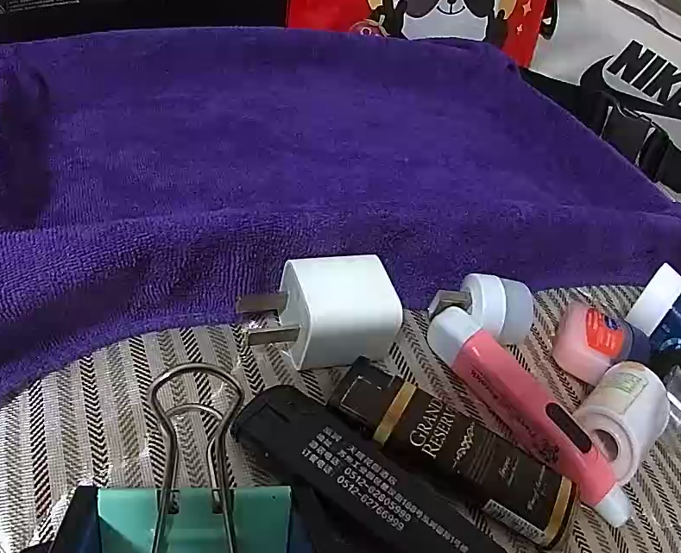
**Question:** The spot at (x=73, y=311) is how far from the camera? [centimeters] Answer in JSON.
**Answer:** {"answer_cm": 12.8}

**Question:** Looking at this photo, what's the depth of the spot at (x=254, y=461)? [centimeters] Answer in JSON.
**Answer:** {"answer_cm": 12.9}

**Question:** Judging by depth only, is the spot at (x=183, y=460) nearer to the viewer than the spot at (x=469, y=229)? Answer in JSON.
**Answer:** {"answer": true}

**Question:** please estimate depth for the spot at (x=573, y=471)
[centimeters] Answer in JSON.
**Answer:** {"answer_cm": 13.8}

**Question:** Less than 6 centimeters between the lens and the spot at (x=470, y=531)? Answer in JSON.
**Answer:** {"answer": false}

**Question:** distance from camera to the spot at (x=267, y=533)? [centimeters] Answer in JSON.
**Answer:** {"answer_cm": 10.1}

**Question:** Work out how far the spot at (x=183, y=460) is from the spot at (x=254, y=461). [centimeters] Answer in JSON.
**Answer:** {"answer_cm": 1.8}

